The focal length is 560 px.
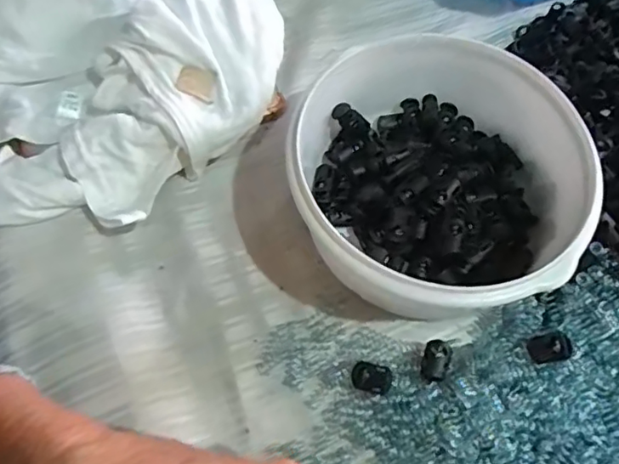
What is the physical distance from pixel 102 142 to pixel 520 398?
0.865ft

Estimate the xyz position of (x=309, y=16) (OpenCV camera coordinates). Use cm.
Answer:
(-0.1, -16.7, 41.9)

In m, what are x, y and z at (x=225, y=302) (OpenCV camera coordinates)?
(-0.047, 0.039, 0.333)

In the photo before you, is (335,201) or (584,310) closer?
(584,310)

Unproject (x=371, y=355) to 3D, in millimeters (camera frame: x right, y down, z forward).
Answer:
(34, 66, 317)

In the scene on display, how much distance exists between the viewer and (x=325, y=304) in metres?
0.33

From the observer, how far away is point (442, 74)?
34.1cm

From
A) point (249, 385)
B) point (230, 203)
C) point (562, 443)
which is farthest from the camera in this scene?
point (230, 203)

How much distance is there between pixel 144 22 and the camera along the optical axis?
0.34 m

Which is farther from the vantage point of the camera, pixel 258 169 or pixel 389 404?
pixel 258 169

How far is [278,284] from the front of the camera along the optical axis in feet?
1.10

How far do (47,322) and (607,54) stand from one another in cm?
38.8

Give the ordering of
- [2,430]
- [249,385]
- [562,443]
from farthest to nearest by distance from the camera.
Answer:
[249,385]
[562,443]
[2,430]

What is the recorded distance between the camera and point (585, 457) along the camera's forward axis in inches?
10.71

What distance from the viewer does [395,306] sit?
31.8 cm

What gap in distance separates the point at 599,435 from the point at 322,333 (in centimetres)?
14.3

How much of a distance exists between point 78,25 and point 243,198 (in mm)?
172

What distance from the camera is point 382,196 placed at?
32.7 cm

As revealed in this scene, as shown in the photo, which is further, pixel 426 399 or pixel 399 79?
pixel 399 79

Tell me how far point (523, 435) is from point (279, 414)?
4.78 inches

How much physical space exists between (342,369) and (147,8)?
241mm

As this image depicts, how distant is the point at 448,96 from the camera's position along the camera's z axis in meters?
0.36

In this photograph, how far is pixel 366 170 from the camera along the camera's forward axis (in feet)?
1.12
